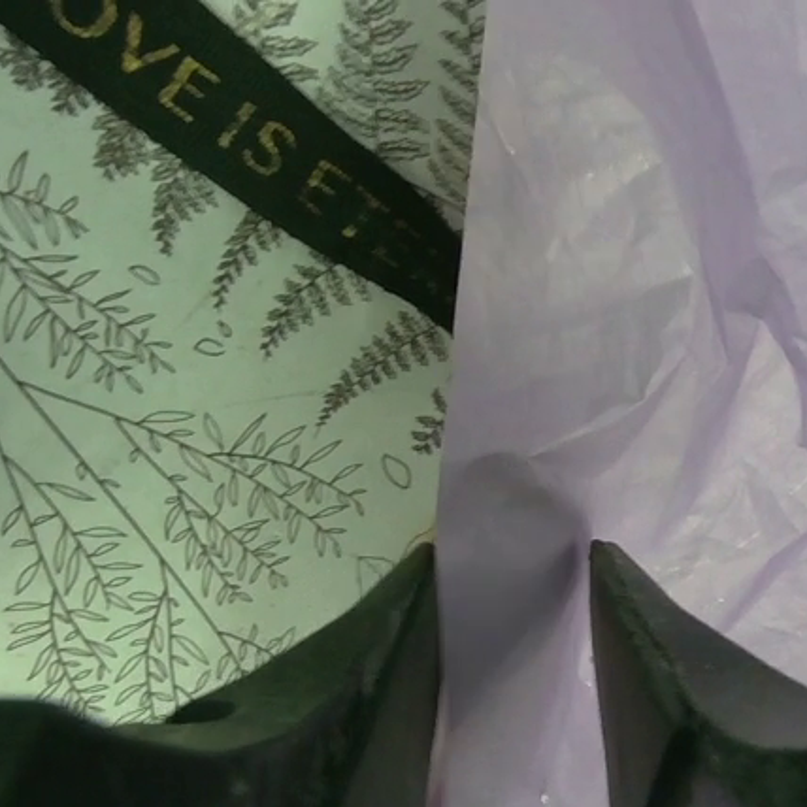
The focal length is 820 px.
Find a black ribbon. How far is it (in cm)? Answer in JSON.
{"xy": [149, 51], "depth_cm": 13.5}
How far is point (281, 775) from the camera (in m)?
0.049
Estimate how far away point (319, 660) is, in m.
0.091
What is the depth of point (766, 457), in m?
0.170
